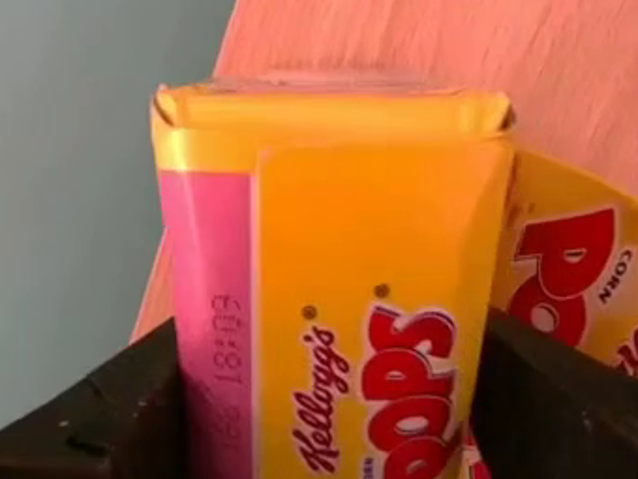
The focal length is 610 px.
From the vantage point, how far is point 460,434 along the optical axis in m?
0.083

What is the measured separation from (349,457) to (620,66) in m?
0.160

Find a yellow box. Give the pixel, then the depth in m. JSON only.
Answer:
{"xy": [342, 309], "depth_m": 0.073}

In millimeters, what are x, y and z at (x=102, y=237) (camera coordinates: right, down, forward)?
(-91, -1, 251)

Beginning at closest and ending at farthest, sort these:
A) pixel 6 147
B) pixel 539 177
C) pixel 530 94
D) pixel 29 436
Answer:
1. pixel 29 436
2. pixel 539 177
3. pixel 530 94
4. pixel 6 147

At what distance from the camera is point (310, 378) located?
0.247 ft

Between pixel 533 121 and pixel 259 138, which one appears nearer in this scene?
pixel 259 138

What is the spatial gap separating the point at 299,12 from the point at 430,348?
136 mm

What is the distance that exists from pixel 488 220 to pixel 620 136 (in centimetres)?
14.3

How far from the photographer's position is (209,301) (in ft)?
0.239

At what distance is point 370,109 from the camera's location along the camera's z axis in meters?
0.068

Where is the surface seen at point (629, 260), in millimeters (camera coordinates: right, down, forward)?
(53, 3, 105)

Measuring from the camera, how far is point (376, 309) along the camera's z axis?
7.3 centimetres

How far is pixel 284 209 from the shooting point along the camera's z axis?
69 millimetres

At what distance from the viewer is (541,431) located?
3.09 inches

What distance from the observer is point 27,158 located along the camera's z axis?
0.239 m

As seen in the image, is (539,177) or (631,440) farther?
(539,177)

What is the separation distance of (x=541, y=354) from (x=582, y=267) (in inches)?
1.59
